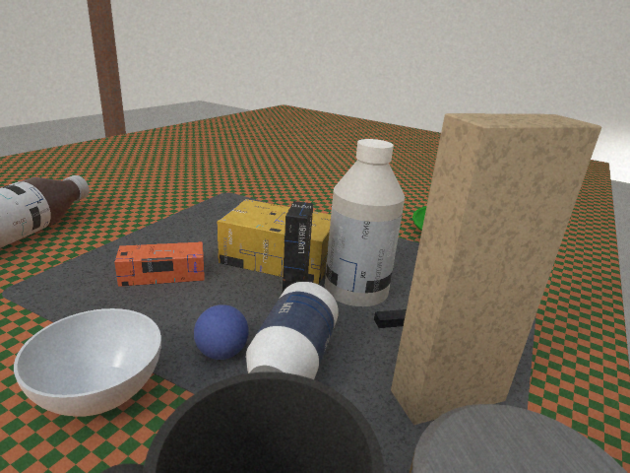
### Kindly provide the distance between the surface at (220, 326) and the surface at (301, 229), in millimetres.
95 millimeters

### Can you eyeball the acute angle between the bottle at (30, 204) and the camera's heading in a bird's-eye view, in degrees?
16°

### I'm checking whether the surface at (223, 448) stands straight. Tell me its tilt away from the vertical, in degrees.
1°

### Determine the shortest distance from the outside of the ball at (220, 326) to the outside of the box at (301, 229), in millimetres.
46 millimeters

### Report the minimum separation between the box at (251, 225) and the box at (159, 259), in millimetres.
15 millimeters

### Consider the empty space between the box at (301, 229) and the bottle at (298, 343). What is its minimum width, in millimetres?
14 millimeters

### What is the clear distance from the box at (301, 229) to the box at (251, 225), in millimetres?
26 millimeters

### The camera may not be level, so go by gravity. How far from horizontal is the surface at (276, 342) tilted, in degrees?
30°

